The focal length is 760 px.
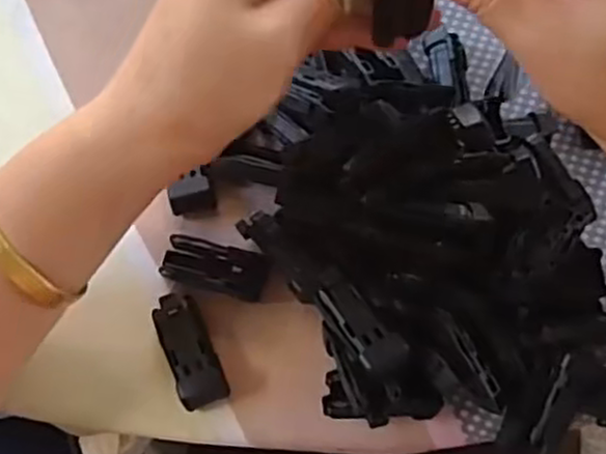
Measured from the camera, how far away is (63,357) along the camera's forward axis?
0.310 metres

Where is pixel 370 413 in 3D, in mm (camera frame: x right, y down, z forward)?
(26, 72, 294)

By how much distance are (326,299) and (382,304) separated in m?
0.025

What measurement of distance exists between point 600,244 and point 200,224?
0.182 m

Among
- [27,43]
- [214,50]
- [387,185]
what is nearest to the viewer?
[214,50]

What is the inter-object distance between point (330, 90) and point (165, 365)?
0.138m

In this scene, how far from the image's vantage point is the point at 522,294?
30.0cm

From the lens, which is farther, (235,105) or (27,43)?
(27,43)

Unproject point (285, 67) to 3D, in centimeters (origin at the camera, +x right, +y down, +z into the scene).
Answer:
(-0.6, -5.2, 24.7)

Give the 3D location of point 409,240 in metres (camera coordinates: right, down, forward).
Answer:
(0.042, 0.005, 0.298)

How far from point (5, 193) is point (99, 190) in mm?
37

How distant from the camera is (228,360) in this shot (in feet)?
1.075

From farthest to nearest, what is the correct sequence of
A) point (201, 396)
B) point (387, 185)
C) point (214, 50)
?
point (201, 396)
point (387, 185)
point (214, 50)

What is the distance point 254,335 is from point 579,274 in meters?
0.139

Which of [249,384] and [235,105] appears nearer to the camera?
[235,105]

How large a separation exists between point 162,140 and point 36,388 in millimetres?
133

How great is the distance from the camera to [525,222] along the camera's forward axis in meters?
0.302

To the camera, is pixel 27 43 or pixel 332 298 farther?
pixel 27 43

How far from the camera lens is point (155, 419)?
1.053 ft

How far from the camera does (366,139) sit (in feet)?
0.953

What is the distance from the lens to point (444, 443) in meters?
0.320

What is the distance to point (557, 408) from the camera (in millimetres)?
309

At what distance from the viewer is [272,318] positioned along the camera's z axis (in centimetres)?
32.9
